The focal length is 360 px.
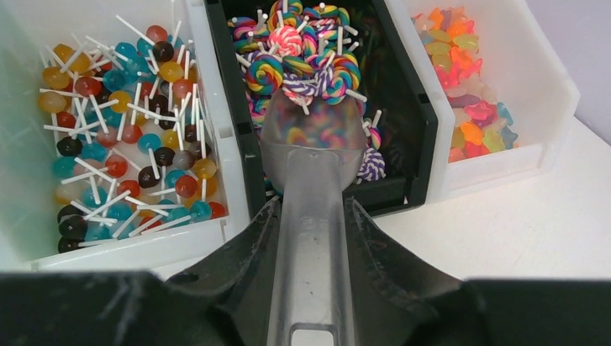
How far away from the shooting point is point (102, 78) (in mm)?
250

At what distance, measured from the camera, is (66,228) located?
0.21 metres

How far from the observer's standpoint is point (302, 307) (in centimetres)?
10.6

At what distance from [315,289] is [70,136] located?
209 millimetres

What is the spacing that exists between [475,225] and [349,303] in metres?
0.22

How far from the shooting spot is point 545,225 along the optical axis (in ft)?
0.97

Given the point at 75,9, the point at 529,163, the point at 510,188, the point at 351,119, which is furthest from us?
the point at 510,188

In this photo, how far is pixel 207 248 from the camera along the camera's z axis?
209mm

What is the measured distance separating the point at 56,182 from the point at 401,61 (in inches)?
9.15

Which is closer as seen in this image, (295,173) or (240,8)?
(295,173)

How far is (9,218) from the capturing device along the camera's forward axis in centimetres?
18.1

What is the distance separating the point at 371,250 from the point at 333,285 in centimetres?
2.6

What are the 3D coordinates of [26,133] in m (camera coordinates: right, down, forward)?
(-0.158, -0.022, 0.208)

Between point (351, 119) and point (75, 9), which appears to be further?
point (75, 9)

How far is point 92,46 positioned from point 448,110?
0.24 metres

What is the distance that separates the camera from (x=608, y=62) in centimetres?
30.1

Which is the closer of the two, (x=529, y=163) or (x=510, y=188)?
(x=529, y=163)

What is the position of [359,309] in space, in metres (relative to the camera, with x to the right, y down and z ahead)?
(0.013, 0.032, 0.086)

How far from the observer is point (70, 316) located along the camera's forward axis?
0.03m

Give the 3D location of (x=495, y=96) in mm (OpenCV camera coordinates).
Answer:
(160, -64, 297)

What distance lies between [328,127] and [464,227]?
17.0 centimetres

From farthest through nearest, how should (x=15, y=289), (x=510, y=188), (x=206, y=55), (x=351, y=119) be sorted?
(x=510, y=188) > (x=206, y=55) > (x=351, y=119) > (x=15, y=289)

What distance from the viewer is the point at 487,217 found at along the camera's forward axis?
11.40 inches
